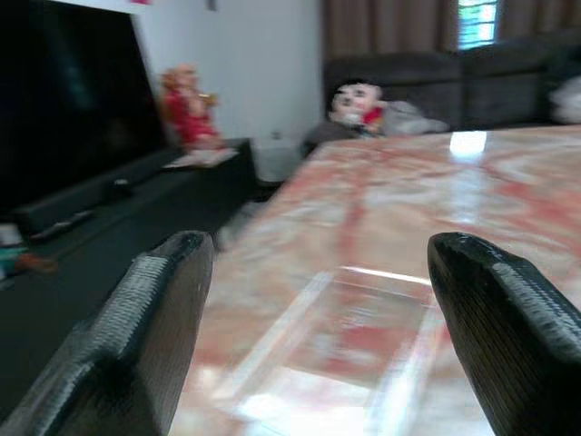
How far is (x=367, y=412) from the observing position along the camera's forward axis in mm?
224

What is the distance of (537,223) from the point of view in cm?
41.3

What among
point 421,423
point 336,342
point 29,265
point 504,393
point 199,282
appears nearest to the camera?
point 504,393

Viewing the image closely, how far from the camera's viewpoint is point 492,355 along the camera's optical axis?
70 millimetres

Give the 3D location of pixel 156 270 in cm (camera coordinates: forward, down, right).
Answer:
(6.9, 1.1, -2.5)

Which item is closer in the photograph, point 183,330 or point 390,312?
point 183,330

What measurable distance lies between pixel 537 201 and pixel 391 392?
1.195 feet

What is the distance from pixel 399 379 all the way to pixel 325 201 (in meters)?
0.343

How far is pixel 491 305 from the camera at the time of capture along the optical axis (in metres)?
0.070

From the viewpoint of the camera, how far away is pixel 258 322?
1.047 ft

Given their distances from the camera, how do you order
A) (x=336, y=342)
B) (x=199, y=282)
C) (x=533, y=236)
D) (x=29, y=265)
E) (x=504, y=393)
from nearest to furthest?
1. (x=504, y=393)
2. (x=199, y=282)
3. (x=336, y=342)
4. (x=533, y=236)
5. (x=29, y=265)

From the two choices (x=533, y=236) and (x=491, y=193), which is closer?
(x=533, y=236)

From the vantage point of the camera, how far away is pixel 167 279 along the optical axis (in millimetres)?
68

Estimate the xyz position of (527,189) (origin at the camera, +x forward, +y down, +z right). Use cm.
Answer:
(50.1, -3.4, 32.4)

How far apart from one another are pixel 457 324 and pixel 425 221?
0.392 m

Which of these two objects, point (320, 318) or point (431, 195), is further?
point (431, 195)

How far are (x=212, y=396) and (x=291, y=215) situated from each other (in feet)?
1.003

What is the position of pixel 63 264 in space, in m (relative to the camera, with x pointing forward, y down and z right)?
(0.857, 0.119, -0.535)

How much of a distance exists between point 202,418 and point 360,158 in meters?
0.648

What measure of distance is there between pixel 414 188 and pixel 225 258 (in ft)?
1.000

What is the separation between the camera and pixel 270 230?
491mm

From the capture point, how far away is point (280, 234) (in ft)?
1.561

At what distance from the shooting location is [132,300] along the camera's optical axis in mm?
62
